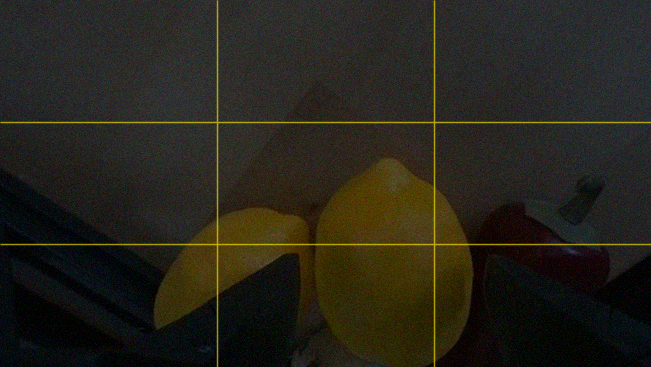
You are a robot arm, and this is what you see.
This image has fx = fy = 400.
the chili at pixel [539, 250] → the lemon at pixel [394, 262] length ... 0.047 m
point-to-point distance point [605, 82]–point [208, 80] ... 0.140 m
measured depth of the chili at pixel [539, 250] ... 0.121 m
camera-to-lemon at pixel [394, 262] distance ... 0.115 m
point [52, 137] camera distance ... 0.170 m
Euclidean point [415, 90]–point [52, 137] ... 0.149 m
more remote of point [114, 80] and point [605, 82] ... point [114, 80]
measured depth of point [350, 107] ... 0.148 m
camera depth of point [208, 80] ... 0.151 m
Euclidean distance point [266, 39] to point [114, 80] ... 0.063 m
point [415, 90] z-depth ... 0.142 m
